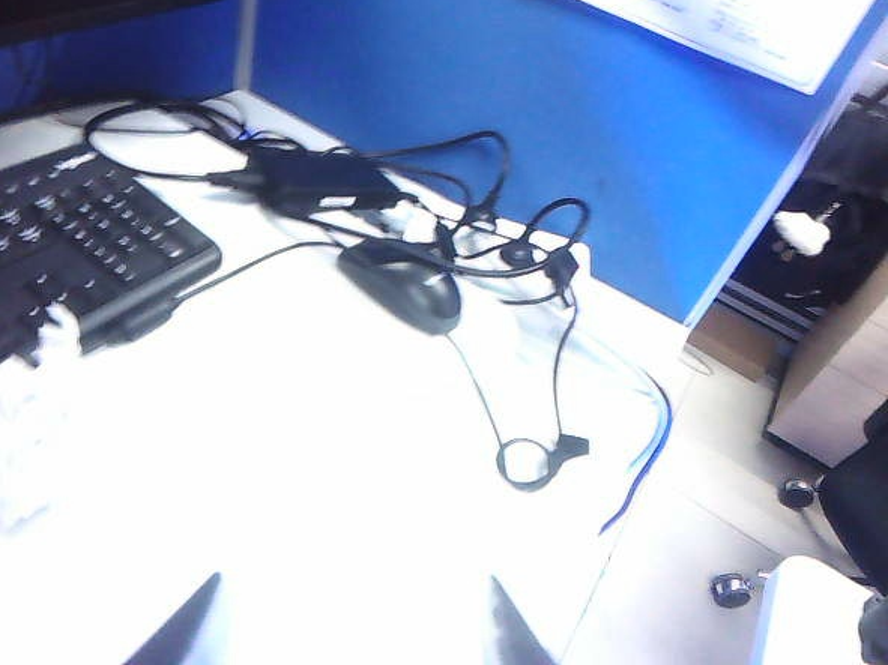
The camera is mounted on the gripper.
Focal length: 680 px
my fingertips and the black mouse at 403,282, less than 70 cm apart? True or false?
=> true
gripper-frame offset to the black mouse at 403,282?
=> left: 0.7 cm, down: 14.7 cm, forward: 37.9 cm
